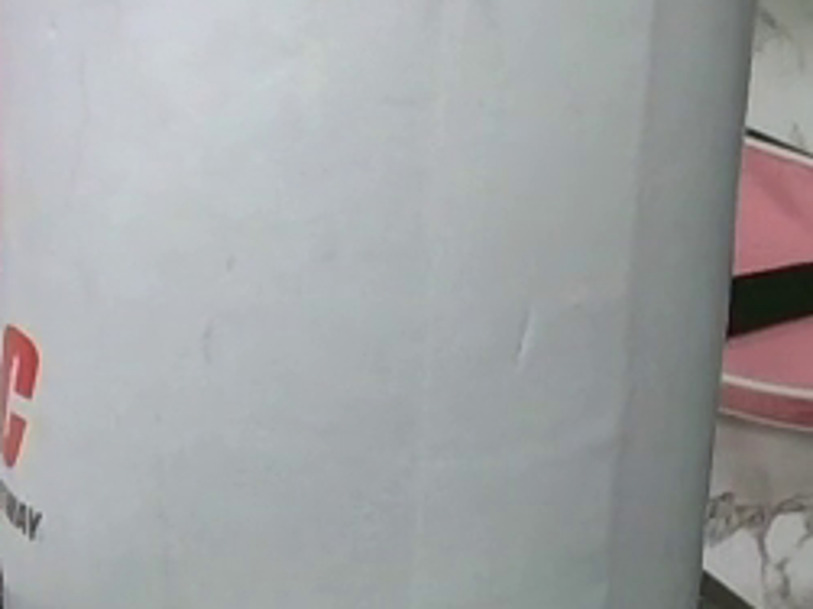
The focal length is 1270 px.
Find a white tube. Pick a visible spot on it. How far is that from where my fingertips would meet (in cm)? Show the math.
Where the fingertips would meet: pixel (358, 578), depth ≈ 14.9 cm
White tube: pixel (364, 160), depth ≈ 8.1 cm
Ahead = object depth − fingertip depth = 8.1 − 14.9 = -6.8 cm
Right of the fingertips ≈ 0.3 cm
Down from the fingertips ≈ -3.5 cm
Straight-line distance = √(ahead² + right² + down²) = √((-6.8)² + 0.3² + (-3.5)²) = 7.7 cm
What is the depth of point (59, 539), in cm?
9.6
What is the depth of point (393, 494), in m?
0.086
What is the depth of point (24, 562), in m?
0.102
